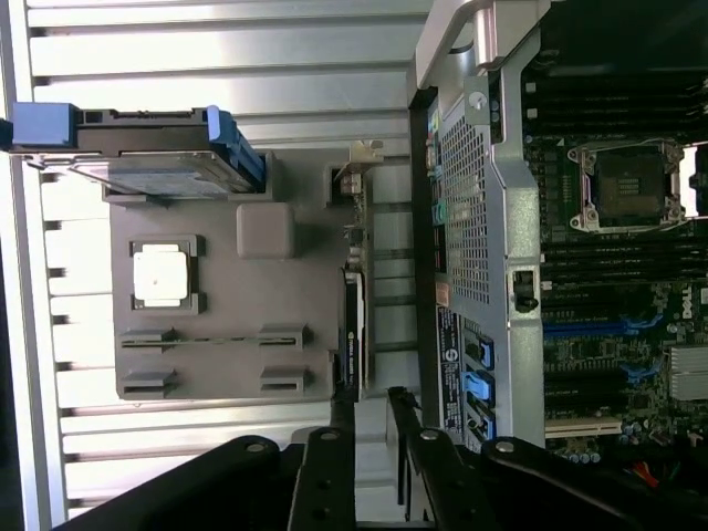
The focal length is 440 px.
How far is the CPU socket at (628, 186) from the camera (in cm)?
36.4
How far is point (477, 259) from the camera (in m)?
0.250
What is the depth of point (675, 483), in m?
0.324
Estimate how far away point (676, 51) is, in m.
0.318
